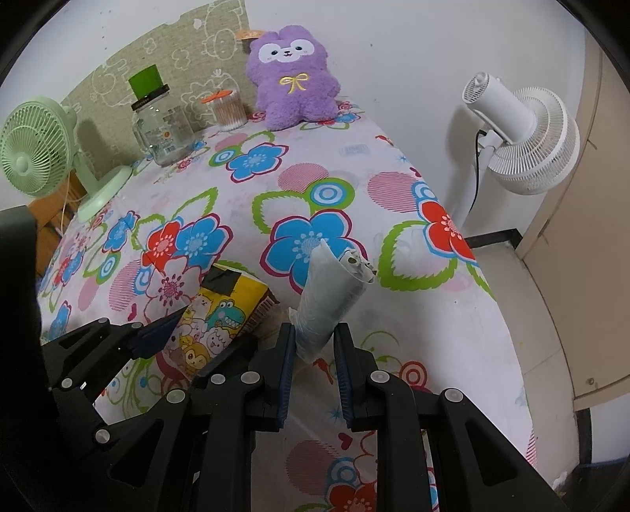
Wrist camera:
From the camera, how far is the pack located at (213,319)? Report lengths in inches. Leave out the unit.
5.3
From the camera, how far is point (276,396)? Report lengths in inches. Leave out the unit.
2.8
From the camera, how far is the rolled grey-white cloth located at (331,299)? Report lengths in inches. Leave out the unit.
4.1
From the camera, how far is point (284,304)? Report lengths in inches. Leave out the unit.
6.4
From the camera, how far is point (226,279)? Report lengths in inches. Leave out the unit.
5.9
From the camera, how far is point (467,383)? Report lengths in inches. Leave out the unit.
4.5
How far into the scene is point (182,303), counting from the camera? Report lengths in inches. Leave out the unit.
6.9
Range to point (508,257)? Report lengths in inches. Leave out the unit.
36.6
